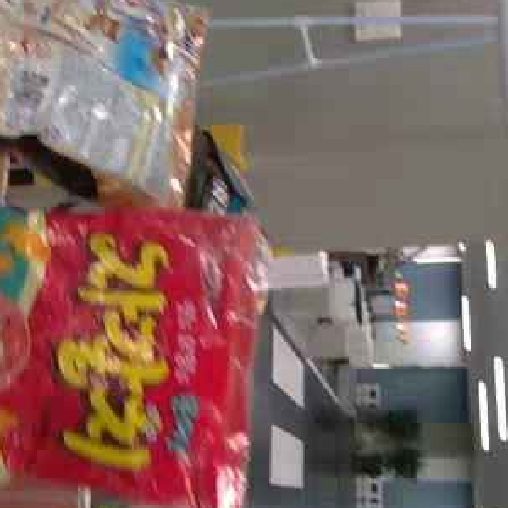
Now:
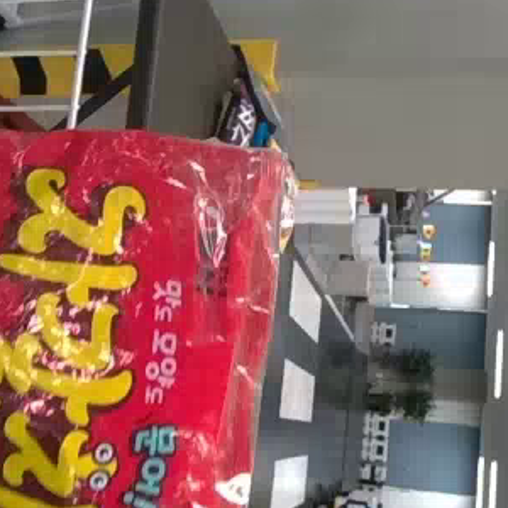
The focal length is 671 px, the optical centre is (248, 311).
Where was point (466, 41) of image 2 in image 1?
[411, 117]
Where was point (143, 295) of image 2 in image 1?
[170, 312]
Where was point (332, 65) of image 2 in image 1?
[295, 144]
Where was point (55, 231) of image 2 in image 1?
[111, 273]
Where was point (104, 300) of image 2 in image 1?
[146, 316]
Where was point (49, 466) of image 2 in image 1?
[119, 423]
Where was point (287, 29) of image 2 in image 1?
[252, 115]
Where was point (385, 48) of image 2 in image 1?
[340, 127]
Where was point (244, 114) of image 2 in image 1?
[218, 191]
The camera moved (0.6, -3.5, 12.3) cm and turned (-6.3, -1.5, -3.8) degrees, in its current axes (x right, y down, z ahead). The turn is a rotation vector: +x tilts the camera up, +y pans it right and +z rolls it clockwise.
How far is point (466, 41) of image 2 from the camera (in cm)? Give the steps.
Match in image 1: (411, 117)
Lens distortion: small
Without the rotation = (411, 117) rotated by (6.3, 1.5, 3.8) degrees = (452, 45)
Parallax in x = 452 - 466 = -14 px
Pixels from centre = 452 - 248 = 204 px
Depth = (focal length × move right - pixels from centre × move ahead) / parallax = (671 × 0.6 - 204 × 12.3) / (-14) = (402.6 - 2509.2) / (-14) = -2106.6 / (-14) = 150.5 cm
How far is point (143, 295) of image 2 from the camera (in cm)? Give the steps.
Match in image 1: (170, 312)
Lens distortion: small
Without the rotation = (170, 312) rotated by (6.3, 1.5, 3.8) degrees = (190, 233)
Parallax in y = 233 - 295 = -62 px
Pixels from centre = 233 - 311 = -78 px
Depth = (focal length × move down - pixels from centre × move ahead) / parallax = (671 × (-3.5) - (-78) × 12.3) / (-62) = (-2348.5 - (-959.4)) / (-62) = -1389.1 / (-62) = 22.4 cm
